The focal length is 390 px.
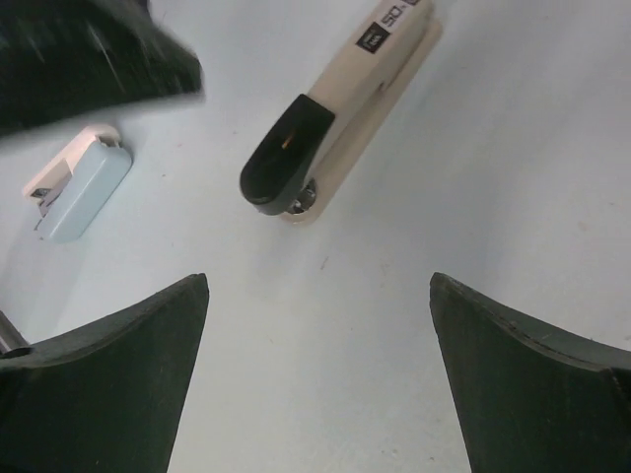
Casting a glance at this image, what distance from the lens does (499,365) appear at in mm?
91

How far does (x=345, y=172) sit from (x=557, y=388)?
0.20 meters

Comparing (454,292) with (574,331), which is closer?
(454,292)

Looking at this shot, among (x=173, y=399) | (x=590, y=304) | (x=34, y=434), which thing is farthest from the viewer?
(x=590, y=304)

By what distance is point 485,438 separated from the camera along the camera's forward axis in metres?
0.10

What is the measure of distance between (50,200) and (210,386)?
0.682 ft

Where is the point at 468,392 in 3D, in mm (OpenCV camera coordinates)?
(43, 44, 111)

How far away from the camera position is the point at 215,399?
11.06 inches

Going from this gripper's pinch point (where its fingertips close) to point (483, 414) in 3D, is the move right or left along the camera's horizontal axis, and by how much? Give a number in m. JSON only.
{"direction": "right", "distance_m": 0.044}

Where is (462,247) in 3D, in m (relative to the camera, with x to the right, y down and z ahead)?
(0.083, 0.005, 0.223)

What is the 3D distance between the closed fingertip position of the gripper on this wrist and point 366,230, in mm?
102

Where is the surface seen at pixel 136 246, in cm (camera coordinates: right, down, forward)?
(-15.1, 0.6, 31.5)

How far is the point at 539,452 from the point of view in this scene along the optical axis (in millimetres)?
77

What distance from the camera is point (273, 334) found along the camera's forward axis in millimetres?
265

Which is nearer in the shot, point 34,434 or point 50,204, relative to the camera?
point 34,434

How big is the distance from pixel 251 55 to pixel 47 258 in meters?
0.27

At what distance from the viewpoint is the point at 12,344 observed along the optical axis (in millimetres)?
363

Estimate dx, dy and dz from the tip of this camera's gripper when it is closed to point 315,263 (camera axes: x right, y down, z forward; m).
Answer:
(-0.001, -0.001, 0.106)

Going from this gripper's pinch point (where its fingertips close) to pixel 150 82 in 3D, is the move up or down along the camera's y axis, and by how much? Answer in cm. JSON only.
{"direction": "up", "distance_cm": 6.4}

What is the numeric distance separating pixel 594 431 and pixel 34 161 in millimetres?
458

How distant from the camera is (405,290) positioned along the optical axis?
23.3cm

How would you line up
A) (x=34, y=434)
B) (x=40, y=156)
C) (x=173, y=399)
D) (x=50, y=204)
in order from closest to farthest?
(x=34, y=434), (x=173, y=399), (x=50, y=204), (x=40, y=156)

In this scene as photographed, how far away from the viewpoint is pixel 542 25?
21.4 cm

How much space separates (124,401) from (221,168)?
0.727 feet

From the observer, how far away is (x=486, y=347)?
9.8 cm

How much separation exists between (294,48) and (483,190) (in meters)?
0.16

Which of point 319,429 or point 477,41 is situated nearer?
point 477,41
